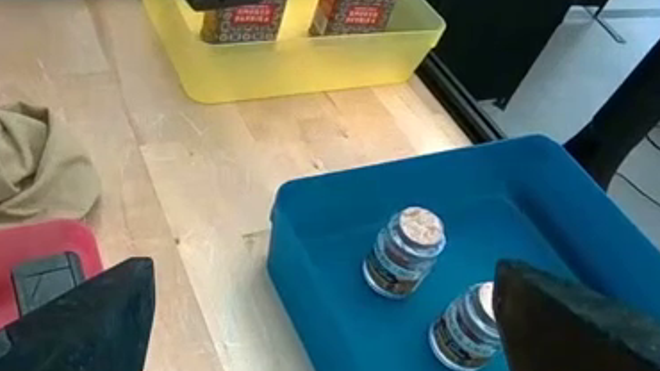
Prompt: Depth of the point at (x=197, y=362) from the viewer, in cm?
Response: 33.4 cm

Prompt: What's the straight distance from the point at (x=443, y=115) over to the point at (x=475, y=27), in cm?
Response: 123.7 cm

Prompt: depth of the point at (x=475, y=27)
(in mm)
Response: 1704 mm

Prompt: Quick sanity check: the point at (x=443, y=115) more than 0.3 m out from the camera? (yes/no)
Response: yes

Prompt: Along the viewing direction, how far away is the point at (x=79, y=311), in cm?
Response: 7.6 cm

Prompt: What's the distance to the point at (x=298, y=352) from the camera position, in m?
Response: 0.359 m

